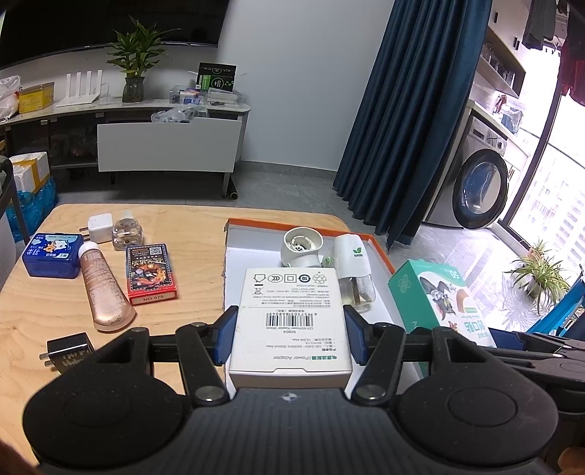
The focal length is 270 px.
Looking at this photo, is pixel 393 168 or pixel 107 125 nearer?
pixel 107 125

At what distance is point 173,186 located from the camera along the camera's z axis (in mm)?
1273

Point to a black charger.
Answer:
(68, 351)

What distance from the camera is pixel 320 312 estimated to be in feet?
0.392

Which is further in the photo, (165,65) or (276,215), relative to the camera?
(165,65)

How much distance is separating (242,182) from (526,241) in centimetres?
251.9

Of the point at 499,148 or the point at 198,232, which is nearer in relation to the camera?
the point at 198,232

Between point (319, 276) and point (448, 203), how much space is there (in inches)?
71.55

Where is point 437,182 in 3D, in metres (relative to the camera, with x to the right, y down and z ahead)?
(0.685, -0.317, 1.126)

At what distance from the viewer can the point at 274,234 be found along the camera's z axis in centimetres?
38.7

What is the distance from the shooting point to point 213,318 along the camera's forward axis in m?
0.285

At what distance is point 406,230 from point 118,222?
1223 mm

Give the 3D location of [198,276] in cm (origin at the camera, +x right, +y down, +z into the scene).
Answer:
(-11.9, 3.4, 32.9)

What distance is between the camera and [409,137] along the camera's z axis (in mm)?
1137

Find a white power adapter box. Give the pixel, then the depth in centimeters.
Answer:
[291,314], 11.8 centimeters

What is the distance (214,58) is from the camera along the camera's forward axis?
3.660ft

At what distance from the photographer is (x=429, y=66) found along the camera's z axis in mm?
918

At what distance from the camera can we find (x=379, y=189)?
1306 millimetres

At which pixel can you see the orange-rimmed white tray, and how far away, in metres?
(234, 263), 0.365 metres

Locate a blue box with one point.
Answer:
(51, 254)

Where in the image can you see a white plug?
[99,227]

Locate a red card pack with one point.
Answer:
[150,274]

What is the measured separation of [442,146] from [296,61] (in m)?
0.899
